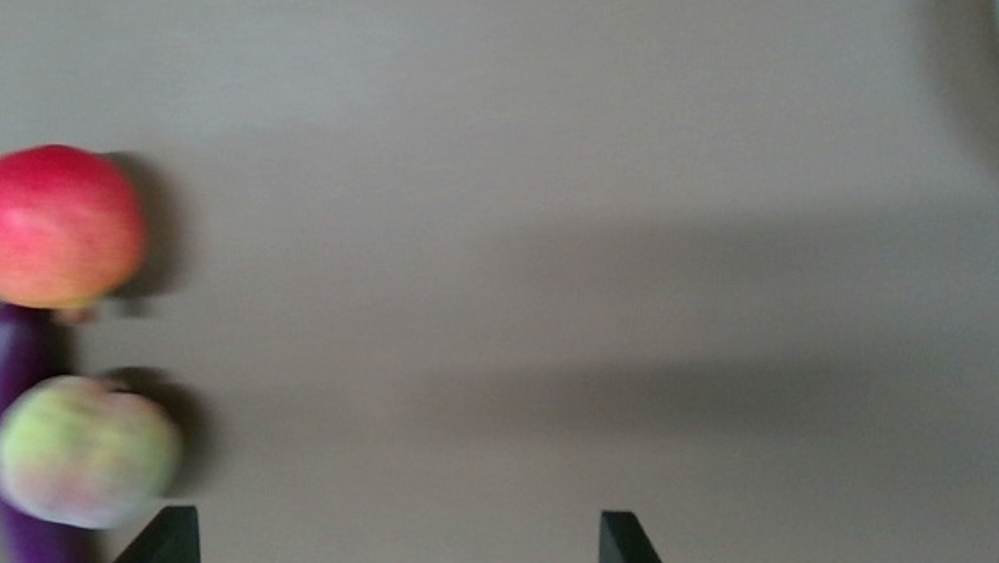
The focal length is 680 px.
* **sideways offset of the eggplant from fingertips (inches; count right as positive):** -8.3
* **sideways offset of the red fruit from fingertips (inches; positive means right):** -6.5
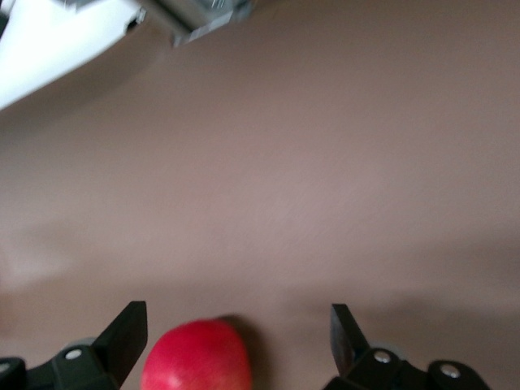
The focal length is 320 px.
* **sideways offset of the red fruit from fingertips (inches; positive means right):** -1.1
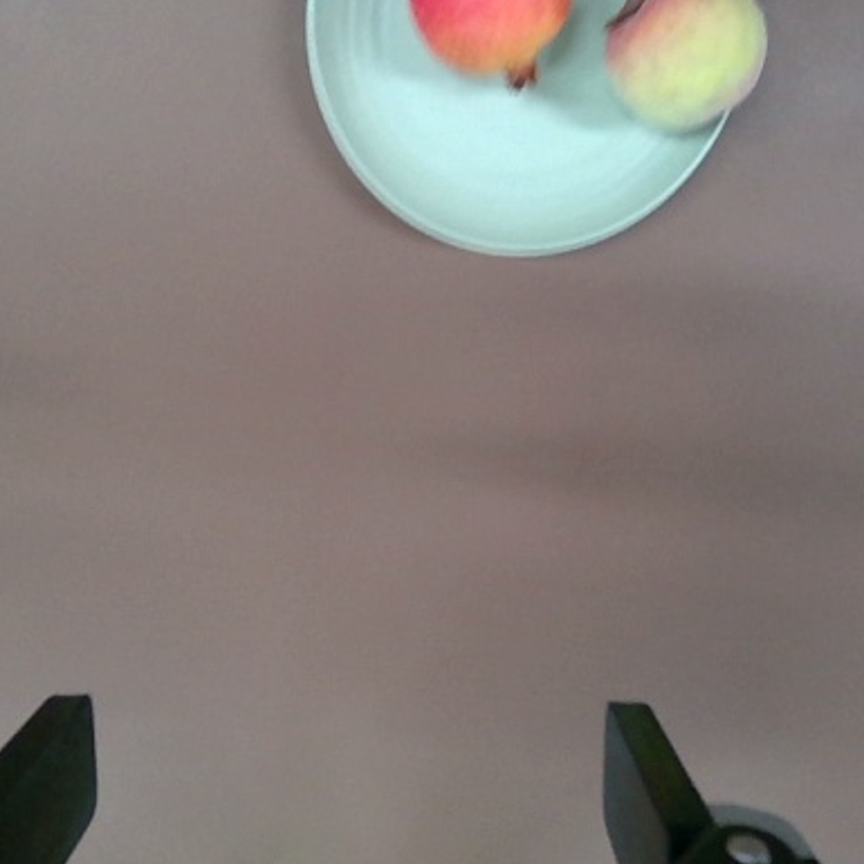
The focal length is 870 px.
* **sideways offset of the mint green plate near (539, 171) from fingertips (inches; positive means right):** +3.3
